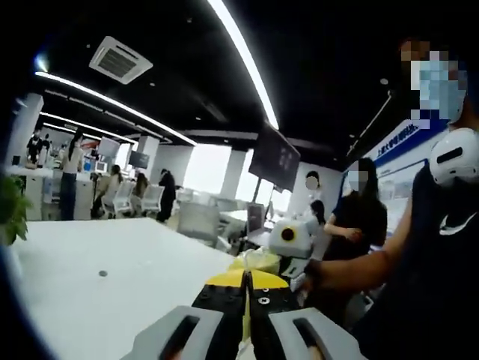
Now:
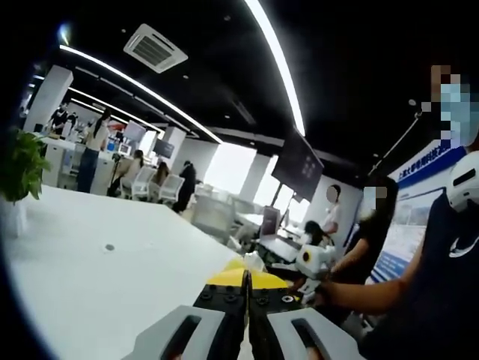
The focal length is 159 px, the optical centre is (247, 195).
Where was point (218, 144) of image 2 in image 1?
[193, 146]
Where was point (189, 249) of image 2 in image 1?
[181, 259]
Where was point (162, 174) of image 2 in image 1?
[142, 186]
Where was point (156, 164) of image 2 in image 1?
[134, 177]
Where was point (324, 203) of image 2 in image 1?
[306, 191]
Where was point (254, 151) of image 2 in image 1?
[229, 148]
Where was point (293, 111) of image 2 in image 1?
[264, 105]
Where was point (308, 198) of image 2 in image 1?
[289, 188]
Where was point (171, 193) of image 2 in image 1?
[153, 203]
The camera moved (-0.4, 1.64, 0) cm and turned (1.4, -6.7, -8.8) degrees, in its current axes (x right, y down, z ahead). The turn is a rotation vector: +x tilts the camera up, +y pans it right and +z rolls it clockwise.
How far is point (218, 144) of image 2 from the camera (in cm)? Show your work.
Match in image 1: (193, 146)
Lens distortion: small
Without the rotation = (193, 146) rotated by (-1.4, 6.7, 8.8) degrees = (221, 146)
Parallax in x = 221 - 218 = 3 px, too small to triangulate
Estimated depth ≈ 542.3 cm
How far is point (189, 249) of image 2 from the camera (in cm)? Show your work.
Match in image 1: (181, 259)
Lens distortion: too large to triangulate
Estimated depth ≈ 71.2 cm
